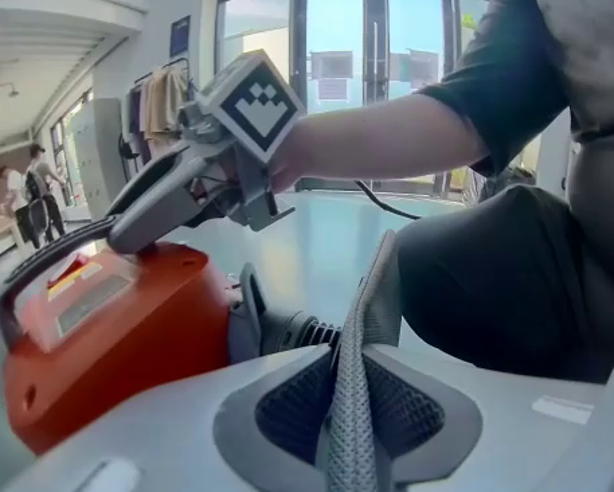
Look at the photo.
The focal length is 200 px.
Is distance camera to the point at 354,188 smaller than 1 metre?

no

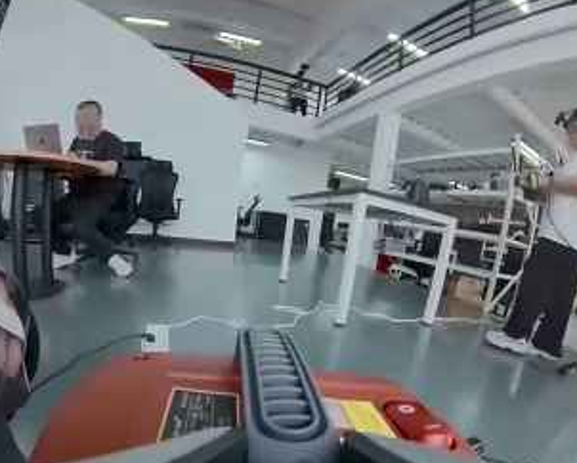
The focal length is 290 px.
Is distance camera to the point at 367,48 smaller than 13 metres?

yes

